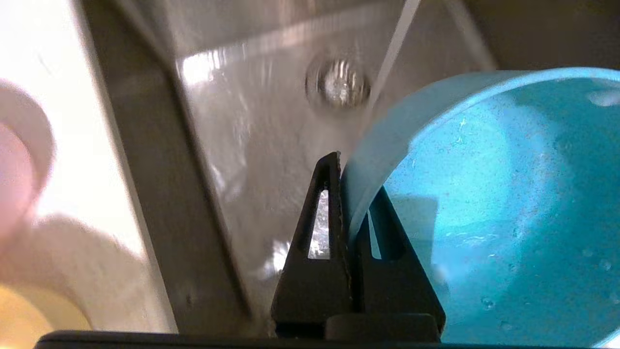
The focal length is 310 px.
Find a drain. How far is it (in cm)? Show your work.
Location: (336, 83)
Opposite edges: (306, 83), (368, 83)
Size in pixels = 368 - 306 = 62 px
Physical size ~ 9.2 cm
Depth = focal length * physical size / size in pixels = 310 * 9.2 / 62 = 46.0 cm
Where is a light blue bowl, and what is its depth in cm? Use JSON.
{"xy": [491, 151], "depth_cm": 14.7}
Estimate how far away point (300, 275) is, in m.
0.079
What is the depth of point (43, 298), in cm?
18.9
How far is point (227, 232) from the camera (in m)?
0.418
